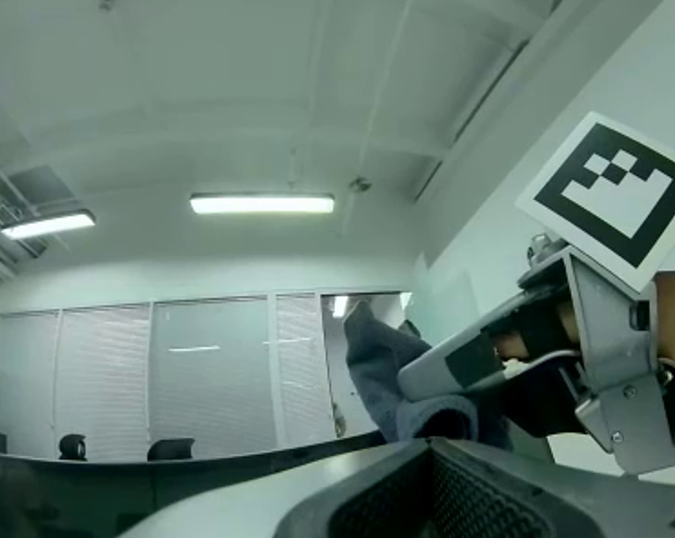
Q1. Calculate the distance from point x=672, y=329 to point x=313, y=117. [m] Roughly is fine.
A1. about 2.8 m

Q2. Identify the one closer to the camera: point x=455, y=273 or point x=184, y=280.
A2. point x=455, y=273

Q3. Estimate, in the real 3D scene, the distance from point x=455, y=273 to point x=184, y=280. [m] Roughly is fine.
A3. about 2.7 m

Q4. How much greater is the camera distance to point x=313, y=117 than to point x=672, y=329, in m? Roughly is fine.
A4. about 2.4 m

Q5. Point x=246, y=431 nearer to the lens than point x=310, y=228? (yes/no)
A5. yes

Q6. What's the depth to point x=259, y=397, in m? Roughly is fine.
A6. about 2.4 m

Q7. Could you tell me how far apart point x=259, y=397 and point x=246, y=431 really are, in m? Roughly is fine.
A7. about 0.3 m

